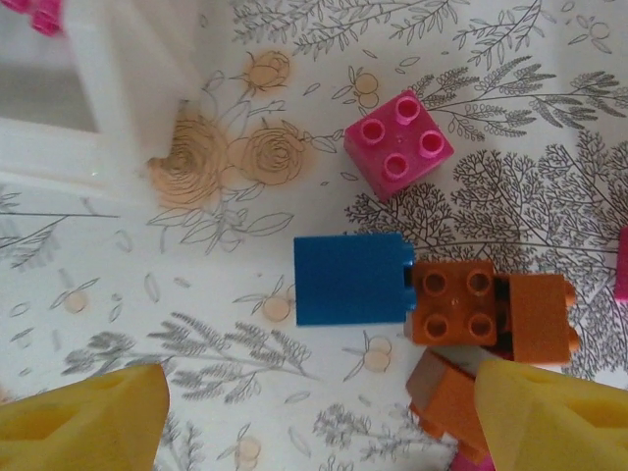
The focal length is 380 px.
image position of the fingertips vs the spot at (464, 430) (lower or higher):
Higher
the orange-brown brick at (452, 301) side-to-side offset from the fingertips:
2.0 in to the right
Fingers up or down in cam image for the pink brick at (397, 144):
Up
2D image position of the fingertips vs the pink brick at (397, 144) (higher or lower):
Lower
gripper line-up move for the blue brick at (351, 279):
0.4 in to the right and 0.0 in up
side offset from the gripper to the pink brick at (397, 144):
1.2 in to the right
